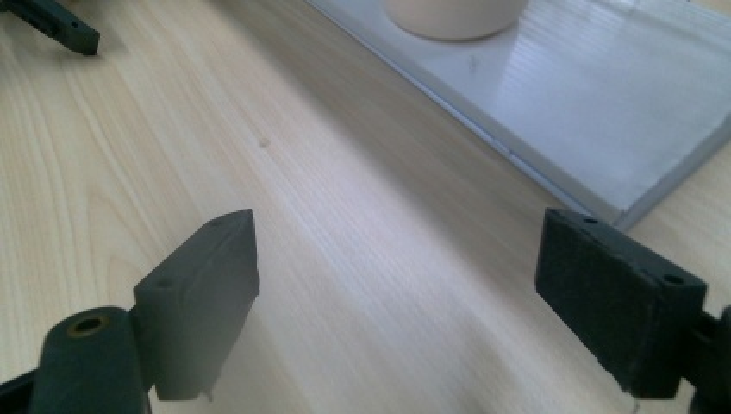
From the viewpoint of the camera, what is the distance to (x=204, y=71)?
0.727 ft

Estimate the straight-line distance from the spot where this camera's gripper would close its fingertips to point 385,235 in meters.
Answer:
0.042

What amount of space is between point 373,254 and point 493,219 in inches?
2.07

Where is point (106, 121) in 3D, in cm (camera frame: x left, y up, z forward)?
(14.0, 4.7, 20.1)

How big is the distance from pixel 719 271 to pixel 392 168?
0.132 meters

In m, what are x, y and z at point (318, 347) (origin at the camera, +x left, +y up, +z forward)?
(0.016, -0.049, 0.131)

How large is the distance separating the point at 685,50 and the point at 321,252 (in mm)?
209

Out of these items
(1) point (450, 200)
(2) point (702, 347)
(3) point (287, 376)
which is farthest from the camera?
(1) point (450, 200)

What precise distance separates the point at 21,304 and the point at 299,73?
166 millimetres

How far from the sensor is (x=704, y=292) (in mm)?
63

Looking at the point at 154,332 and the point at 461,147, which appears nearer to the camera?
the point at 154,332

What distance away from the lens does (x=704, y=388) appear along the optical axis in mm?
63

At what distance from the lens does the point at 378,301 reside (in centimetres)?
13.9

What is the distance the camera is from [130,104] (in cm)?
20.8

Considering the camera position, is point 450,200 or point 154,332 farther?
point 450,200

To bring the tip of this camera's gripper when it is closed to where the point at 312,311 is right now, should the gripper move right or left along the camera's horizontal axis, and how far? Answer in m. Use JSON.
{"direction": "left", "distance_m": 0.028}

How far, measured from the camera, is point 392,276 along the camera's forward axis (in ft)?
0.473

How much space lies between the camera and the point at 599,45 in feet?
0.635

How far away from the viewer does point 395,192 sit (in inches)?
6.52

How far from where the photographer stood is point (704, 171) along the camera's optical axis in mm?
163

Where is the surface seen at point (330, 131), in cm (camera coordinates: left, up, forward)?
(1.7, 3.8, 18.8)

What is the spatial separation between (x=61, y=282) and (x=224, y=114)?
0.106 metres

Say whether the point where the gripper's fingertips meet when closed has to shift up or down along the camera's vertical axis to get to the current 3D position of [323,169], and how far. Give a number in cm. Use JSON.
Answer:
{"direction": "up", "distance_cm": 2.6}

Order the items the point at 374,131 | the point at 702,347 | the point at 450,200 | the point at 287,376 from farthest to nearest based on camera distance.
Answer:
the point at 374,131, the point at 450,200, the point at 287,376, the point at 702,347

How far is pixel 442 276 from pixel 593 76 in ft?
0.416

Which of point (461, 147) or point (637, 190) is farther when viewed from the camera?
point (461, 147)

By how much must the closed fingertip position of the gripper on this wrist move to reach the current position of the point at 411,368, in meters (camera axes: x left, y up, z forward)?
(-0.007, -0.046, 0.014)
